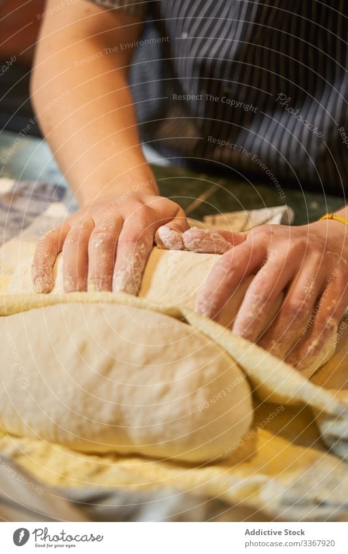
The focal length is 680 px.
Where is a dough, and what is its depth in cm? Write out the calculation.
Location: (157, 281)
Edges: (14, 273), (281, 297)
Size in the image = √((281 − 14)² + (297 − 273)²) = 268 px
Real size ≈ 27.0 cm
Depth = focal length × real size / size in the image = 680 × 27.0 / 268 = 68.5 cm
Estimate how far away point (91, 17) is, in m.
0.906
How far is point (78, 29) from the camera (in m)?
0.905
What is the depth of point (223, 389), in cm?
64.2
